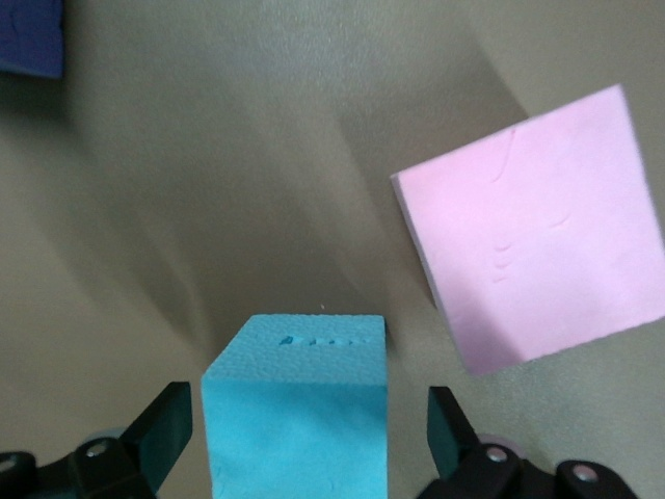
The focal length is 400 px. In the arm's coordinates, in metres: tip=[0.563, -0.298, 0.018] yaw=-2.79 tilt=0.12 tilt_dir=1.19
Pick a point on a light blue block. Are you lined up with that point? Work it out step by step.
Light blue block: pixel (297, 400)
Spot straight below the gripper: (310, 406)
Gap right in the picture ≈ 0.003 m
Gap up in the picture ≈ 0.025 m
Picture right, in the arm's axes = (cos(yaw), sin(yaw)) = (cos(-2.79), sin(-2.79)) = (-0.939, -0.344)
Picture up, in the arm's axes = (-sin(yaw), cos(yaw)) = (0.344, -0.939)
Move = gap right · picture right + gap up · picture up = 0.003 · (-0.939, -0.344) + 0.025 · (0.344, -0.939) = (0.006, -0.025) m
New position = tip + move = (0.563, -0.298) + (0.006, -0.025) = (0.569, -0.323) m
Length of the move = √(0.006² + (-0.025)²) = 0.026 m
Lined up (within 0.02 m)? 0.026 ≥ 0.02, so no
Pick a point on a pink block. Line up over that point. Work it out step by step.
Pink block: pixel (535, 255)
Spot straight below the gripper: (310, 406)
Gap right in the picture ≈ 0.069 m
Gap up in the picture ≈ 0.069 m
Picture right, in the arm's axes = (cos(yaw), sin(yaw)) = (cos(-2.79), sin(-2.79)) = (-0.939, -0.344)
Picture up, in the arm's axes = (-sin(yaw), cos(yaw)) = (0.344, -0.939)
Move = gap right · picture right + gap up · picture up = 0.069 · (-0.939, -0.344) + 0.069 · (0.344, -0.939) = (-0.041, -0.089) m
New position = tip + move = (0.563, -0.298) + (-0.041, -0.089) = (0.522, -0.387) m
Length of the move = √((-0.041)² + (-0.089)²) = 0.098 m
Lined up before moving (within 0.02 m)? 0.098 ≥ 0.02, so no
